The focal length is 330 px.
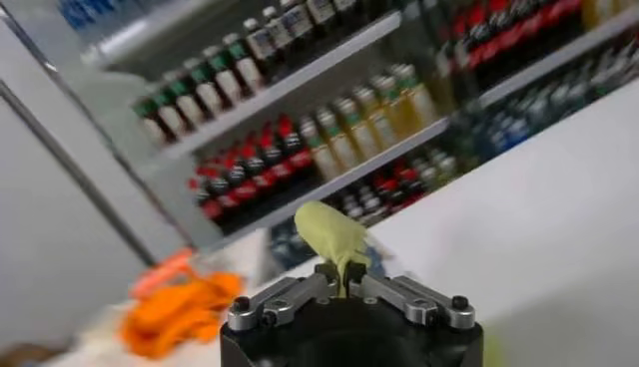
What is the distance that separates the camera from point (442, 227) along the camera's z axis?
0.508m

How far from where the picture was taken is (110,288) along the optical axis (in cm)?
182.1

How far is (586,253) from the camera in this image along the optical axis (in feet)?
1.163

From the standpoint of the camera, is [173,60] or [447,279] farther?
[173,60]

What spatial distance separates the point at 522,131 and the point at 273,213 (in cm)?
89.5

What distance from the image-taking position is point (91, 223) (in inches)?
67.10

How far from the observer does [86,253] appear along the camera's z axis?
1749 mm

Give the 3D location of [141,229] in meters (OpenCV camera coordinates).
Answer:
(-0.947, 0.219, 1.737)

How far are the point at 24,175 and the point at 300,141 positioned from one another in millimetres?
1482

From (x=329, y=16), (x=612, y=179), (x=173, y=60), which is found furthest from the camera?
(x=173, y=60)

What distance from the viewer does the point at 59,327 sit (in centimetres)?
186.1

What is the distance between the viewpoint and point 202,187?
110.3 centimetres

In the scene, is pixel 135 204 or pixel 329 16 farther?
pixel 135 204

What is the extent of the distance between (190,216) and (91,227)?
2.286ft

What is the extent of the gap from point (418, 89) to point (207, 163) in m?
0.821

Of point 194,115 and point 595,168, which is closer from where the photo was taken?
point 595,168

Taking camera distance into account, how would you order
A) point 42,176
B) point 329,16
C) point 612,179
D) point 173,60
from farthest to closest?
point 42,176 > point 173,60 > point 329,16 > point 612,179

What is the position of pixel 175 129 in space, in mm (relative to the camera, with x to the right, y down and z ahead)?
(-462, -190, 1048)

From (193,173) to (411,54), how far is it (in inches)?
38.27

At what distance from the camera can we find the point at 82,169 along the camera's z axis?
1618mm

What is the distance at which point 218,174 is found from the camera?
1.105m

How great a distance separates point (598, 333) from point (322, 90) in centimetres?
117.4

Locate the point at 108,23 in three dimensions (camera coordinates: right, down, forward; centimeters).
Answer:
(-60.9, -47.6, 93.9)
